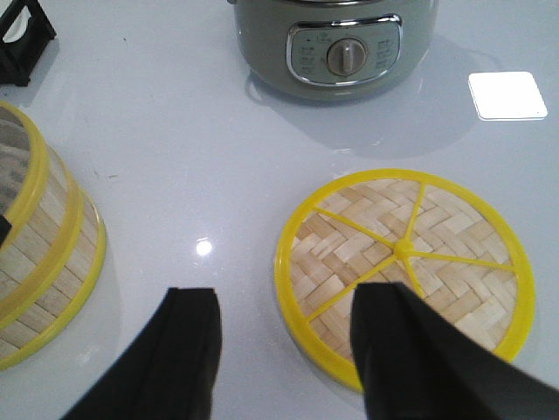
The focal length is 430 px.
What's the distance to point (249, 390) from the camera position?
About 34.9 centimetres.
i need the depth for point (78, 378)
About 36.3 centimetres.
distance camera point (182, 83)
About 57.7 centimetres.
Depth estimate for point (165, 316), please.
About 9.1 centimetres.
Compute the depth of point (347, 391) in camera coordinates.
About 34.3 centimetres.
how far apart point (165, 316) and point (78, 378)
About 33.2 centimetres.
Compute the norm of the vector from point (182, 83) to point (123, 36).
About 15.3 centimetres.
